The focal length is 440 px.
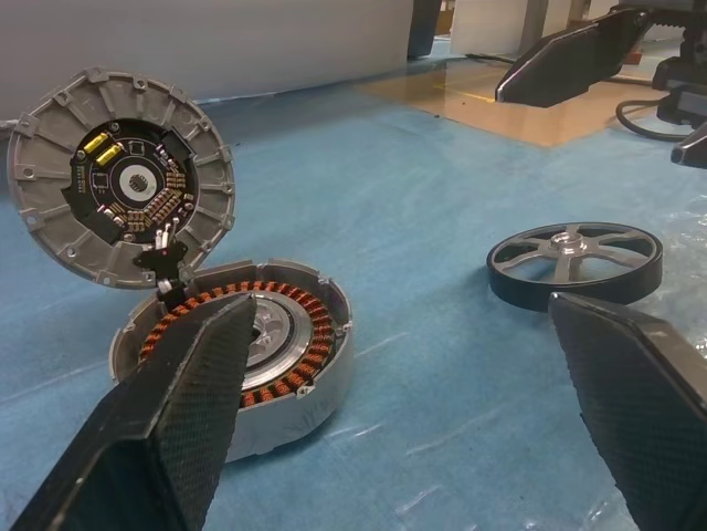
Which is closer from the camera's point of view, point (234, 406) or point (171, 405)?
point (171, 405)

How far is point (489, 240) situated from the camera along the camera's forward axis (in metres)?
0.28

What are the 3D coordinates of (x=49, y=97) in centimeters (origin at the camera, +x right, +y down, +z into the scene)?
(-12.0, -6.8, 16.5)

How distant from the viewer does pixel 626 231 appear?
230 mm

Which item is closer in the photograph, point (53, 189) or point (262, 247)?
point (53, 189)

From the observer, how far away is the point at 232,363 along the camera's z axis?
0.293ft

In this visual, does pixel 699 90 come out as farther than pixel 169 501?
Yes

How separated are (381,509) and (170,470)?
0.322 feet

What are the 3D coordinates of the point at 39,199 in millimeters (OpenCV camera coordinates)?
(-124, -28, 165)

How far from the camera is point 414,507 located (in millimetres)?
140

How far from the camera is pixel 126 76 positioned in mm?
178

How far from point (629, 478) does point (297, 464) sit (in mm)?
111

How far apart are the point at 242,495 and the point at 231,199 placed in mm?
137

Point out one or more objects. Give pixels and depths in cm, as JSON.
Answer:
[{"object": "spoked rotor", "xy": [577, 262], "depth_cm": 22.3}]

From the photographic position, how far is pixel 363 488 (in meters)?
0.15

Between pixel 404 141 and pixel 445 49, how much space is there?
0.55 metres

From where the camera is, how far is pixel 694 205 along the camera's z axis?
0.30 meters

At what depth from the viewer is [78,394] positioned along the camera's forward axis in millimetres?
186
